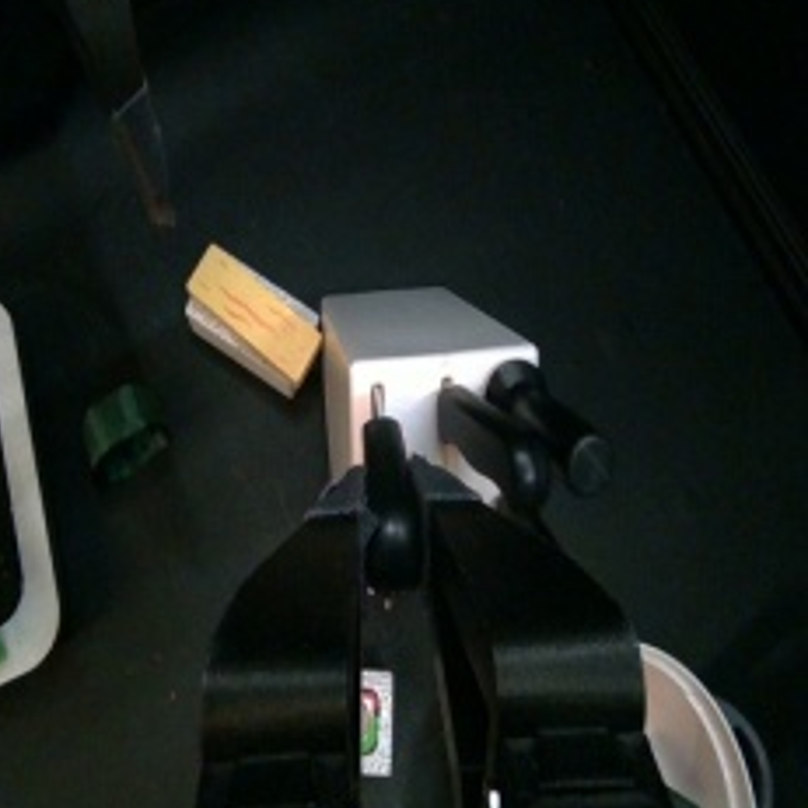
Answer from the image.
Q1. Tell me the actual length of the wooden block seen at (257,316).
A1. 7.7 centimeters.

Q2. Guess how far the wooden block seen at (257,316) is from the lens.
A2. Approximately 30.3 centimeters.

